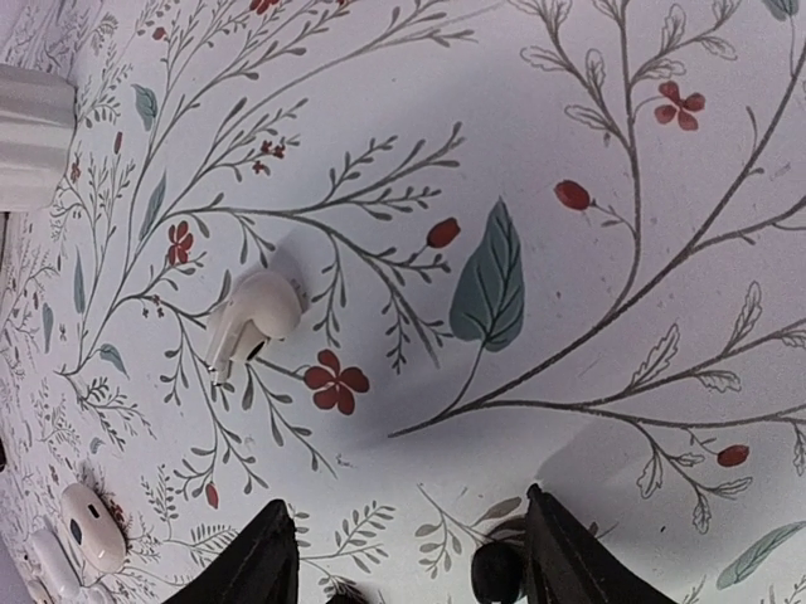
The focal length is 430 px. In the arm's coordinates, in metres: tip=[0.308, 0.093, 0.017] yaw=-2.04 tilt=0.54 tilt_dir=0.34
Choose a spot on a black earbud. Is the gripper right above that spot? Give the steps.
Black earbud: at (496, 569)
Going straight down, the gripper lands at: (429, 494)
Offset right in the image ≈ 0.020 m
Offset up in the image ≈ -0.016 m
Image right, in the arm's axes = (cos(yaw), sin(yaw)) = (cos(-2.04), sin(-2.04)) = (-0.452, -0.892)
Image up, in the arm's axes = (-sin(yaw), cos(yaw)) = (0.892, -0.452)
Move = offset right × image right + offset up × image up = 0.020 × (-0.452, -0.892) + (-0.016) × (0.892, -0.452) = (-0.023, -0.011) m
Target = tip + move = (0.308, 0.093) + (-0.023, -0.011) = (0.285, 0.082) m
Length of the move = √((-0.023)² + (-0.011)²) = 0.025 m
Lined up (within 0.02 m)? 0.025 ≥ 0.02, so no
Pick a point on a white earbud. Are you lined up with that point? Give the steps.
White earbud: at (261, 311)
Going straight down, the gripper lands at: (429, 494)
Offset right in the image ≈ -0.041 m
Offset up in the image ≈ 0.049 m
Image right, in the arm's axes = (cos(yaw), sin(yaw)) = (cos(-2.04), sin(-2.04)) = (-0.452, -0.892)
Image up, in the arm's axes = (-sin(yaw), cos(yaw)) = (0.892, -0.452)
Move = offset right × image right + offset up × image up = -0.041 × (-0.452, -0.892) + 0.049 × (0.892, -0.452) = (0.062, 0.014) m
Target = tip + move = (0.308, 0.093) + (0.062, 0.014) = (0.370, 0.107) m
Length of the move = √(0.062² + 0.014²) = 0.064 m
Lined up (within 0.02 m)? 0.064 ≥ 0.02, so no
